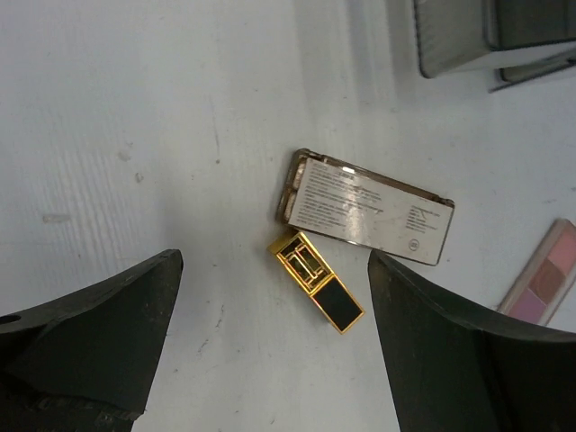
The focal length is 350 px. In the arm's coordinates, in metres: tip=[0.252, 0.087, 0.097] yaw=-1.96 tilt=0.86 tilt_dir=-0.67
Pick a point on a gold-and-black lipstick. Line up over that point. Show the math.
Gold-and-black lipstick: pixel (319, 282)
Spot straight below the gripper: (238, 237)
Gap right in the image ≈ 0.049 m
Gap up in the image ≈ -0.029 m
Image right, in the arm's axes = (cos(yaw), sin(yaw)) = (cos(-1.96), sin(-1.96)) = (-0.379, -0.925)
Image up, in the arm's axes = (-sin(yaw), cos(yaw)) = (0.925, -0.379)
Move = gap right · image right + gap up · image up = 0.049 · (-0.379, -0.925) + (-0.029) · (0.925, -0.379) = (-0.045, -0.034) m
New position = tip + move = (0.252, 0.087) + (-0.045, -0.034) = (0.207, 0.053) m
Distance to move = √((-0.045)² + (-0.034)²) = 0.056 m
Lined up before moving (within 0.02 m)? 0.056 ≥ 0.02, so no
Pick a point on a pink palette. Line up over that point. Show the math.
Pink palette: pixel (544, 274)
Spot straight below the gripper: (238, 237)
Gap right in the image ≈ 0.262 m
Gap up in the image ≈ -0.040 m
Image right, in the arm's axes = (cos(yaw), sin(yaw)) = (cos(-1.96), sin(-1.96)) = (-0.379, -0.925)
Image up, in the arm's axes = (-sin(yaw), cos(yaw)) = (0.925, -0.379)
Move = gap right · image right + gap up · image up = 0.262 · (-0.379, -0.925) + (-0.040) · (0.925, -0.379) = (-0.136, -0.227) m
New position = tip + move = (0.252, 0.087) + (-0.136, -0.227) = (0.116, -0.140) m
Distance to move = √((-0.136)² + (-0.227)²) = 0.265 m
Lined up before moving (within 0.02 m)? 0.265 ≥ 0.02, so no
